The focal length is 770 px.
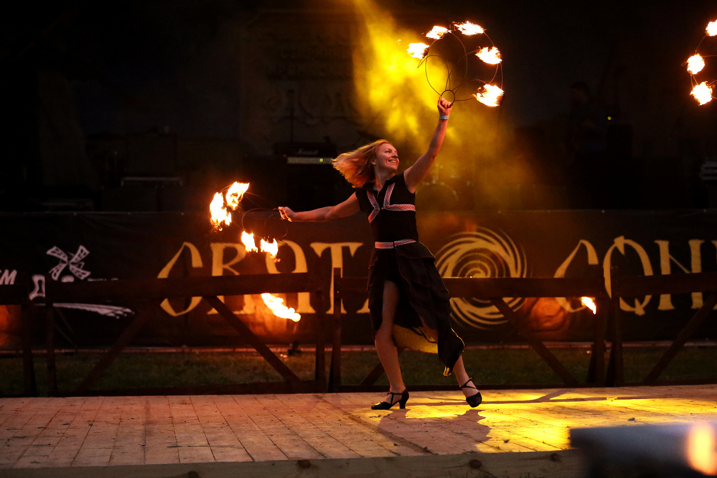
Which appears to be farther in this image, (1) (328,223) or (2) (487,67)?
(2) (487,67)

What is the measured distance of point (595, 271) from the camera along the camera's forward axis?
7.50m

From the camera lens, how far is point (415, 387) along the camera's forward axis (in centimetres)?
693

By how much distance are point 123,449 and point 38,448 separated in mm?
478

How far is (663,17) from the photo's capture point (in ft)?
55.4

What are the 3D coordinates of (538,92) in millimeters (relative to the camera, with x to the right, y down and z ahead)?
(3994, -3239, 16953)

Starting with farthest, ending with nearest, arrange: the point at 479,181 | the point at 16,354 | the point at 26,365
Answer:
1. the point at 479,181
2. the point at 16,354
3. the point at 26,365

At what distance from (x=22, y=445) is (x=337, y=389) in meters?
3.18

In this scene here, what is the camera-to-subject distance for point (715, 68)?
14812 millimetres

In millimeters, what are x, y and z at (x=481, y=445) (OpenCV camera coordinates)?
(660, 1104, 4102)

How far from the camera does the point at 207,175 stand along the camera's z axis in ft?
54.3

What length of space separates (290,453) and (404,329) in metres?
1.94

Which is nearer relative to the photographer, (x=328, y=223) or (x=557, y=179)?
(x=328, y=223)

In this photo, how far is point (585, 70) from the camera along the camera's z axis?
1702 cm

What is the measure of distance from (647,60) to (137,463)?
1590 centimetres

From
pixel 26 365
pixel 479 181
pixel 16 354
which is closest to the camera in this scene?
pixel 26 365

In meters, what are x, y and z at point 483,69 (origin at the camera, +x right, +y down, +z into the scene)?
(2.68, -3.63, 16.42)

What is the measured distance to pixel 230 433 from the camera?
4.59 metres

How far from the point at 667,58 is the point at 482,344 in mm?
9756

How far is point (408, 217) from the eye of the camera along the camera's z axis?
5723 mm

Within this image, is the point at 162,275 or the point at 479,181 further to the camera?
the point at 479,181

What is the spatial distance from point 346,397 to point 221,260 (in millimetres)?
4645

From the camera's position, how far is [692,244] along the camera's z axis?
427 inches
